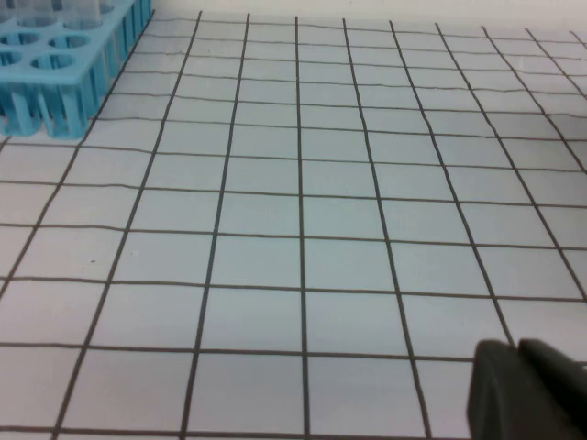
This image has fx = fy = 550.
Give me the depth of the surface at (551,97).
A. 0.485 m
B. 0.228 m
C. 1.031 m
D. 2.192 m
A

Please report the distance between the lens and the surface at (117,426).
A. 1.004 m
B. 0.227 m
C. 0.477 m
B

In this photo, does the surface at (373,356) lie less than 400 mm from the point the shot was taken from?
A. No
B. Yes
B

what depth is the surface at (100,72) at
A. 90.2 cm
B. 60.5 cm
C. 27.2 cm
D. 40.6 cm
D

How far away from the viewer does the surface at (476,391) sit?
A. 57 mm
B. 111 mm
B

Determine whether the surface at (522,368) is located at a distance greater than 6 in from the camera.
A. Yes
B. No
B

